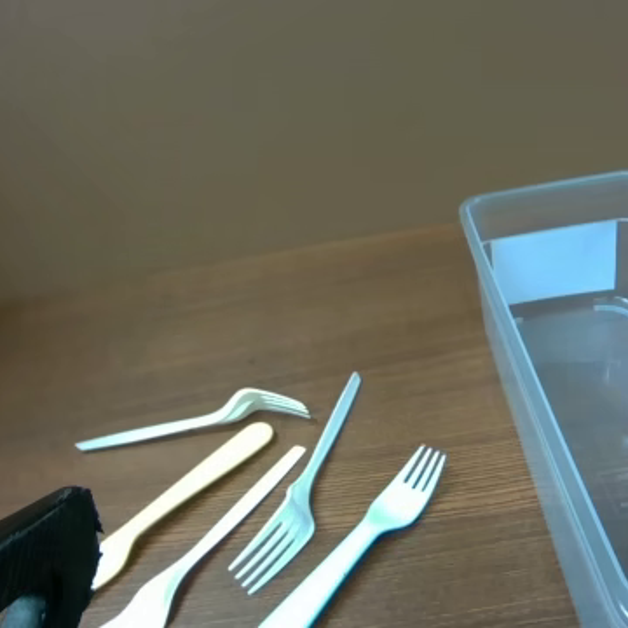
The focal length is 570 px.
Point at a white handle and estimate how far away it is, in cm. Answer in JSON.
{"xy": [252, 438], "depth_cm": 36.9}
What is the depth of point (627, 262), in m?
0.41
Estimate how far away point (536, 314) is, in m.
0.43
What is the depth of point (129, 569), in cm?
30.1
